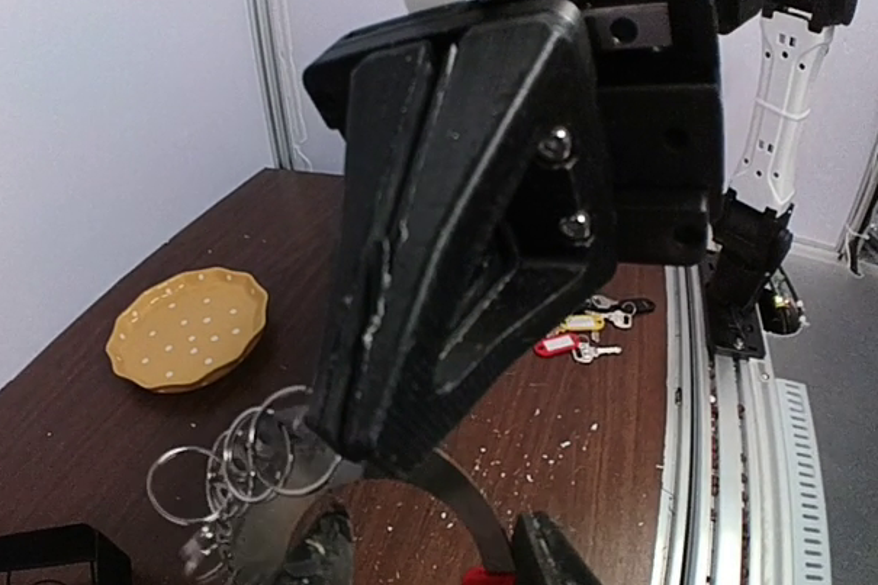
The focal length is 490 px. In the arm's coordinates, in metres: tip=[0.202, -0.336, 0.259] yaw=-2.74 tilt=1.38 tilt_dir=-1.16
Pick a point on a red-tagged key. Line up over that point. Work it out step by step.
Red-tagged key: pixel (560, 347)
Going straight down, the gripper lands at: (432, 532)
Offset right in the picture ≈ 0.115 m
Offset up in the picture ≈ 0.303 m
Picture right, in the arm's axes = (cos(yaw), sin(yaw)) = (cos(-2.74), sin(-2.74)) = (-0.920, -0.391)
Picture up, in the arm's axes = (-sin(yaw), cos(yaw)) = (0.391, -0.920)
Move = offset right × picture right + offset up × picture up = 0.115 × (-0.920, -0.391) + 0.303 × (0.391, -0.920) = (0.013, -0.324) m
Target = tip + move = (0.202, -0.336) + (0.013, -0.324) = (0.215, -0.660) m
Distance to move = √(0.013² + (-0.324)²) = 0.324 m
Lined up to begin with (within 0.02 m)? 0.324 ≥ 0.02, so no
